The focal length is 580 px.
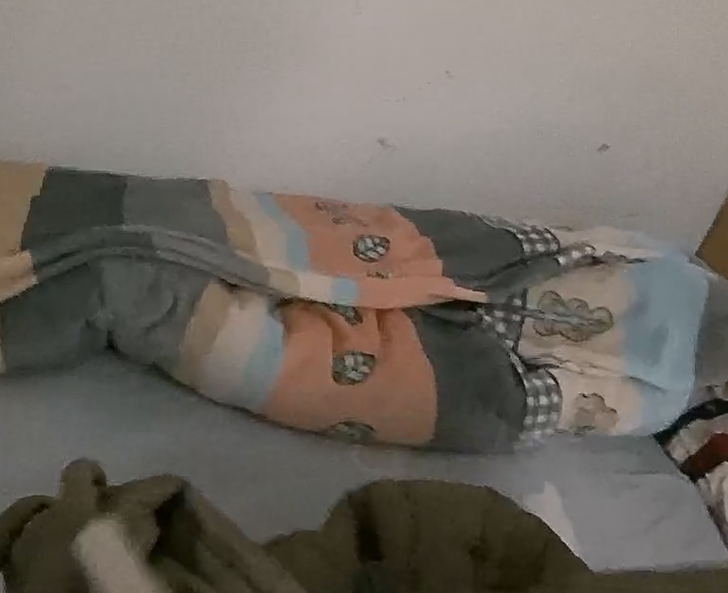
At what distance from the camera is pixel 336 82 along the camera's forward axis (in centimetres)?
91.2

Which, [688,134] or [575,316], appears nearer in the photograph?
[575,316]

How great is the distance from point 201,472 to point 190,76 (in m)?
0.640

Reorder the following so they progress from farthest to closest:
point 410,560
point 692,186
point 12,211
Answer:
point 692,186, point 12,211, point 410,560

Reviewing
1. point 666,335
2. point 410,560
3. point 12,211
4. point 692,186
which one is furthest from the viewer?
point 692,186

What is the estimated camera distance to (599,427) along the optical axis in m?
0.681

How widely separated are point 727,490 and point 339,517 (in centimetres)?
68.5

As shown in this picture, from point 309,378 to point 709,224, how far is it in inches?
45.45

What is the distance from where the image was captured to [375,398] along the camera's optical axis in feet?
1.862

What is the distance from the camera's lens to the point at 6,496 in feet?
1.258

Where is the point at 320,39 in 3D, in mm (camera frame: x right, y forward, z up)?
(-54, 871, 416)

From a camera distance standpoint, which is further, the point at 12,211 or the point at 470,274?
the point at 470,274

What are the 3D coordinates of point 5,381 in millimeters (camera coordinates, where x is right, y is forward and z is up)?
(-351, 492, -71)

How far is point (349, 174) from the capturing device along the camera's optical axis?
99.8 centimetres

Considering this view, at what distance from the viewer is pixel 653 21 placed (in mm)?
947

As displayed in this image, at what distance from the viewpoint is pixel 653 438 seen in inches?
32.53

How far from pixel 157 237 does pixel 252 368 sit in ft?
0.525

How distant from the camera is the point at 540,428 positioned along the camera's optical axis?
0.648m

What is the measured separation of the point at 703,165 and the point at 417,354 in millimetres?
968

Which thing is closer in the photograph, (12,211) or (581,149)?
(12,211)

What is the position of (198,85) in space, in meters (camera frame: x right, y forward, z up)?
(-0.245, 0.861, 0.345)

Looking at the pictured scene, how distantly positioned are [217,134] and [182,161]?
0.241 ft

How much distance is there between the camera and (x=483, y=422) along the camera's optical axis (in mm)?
610
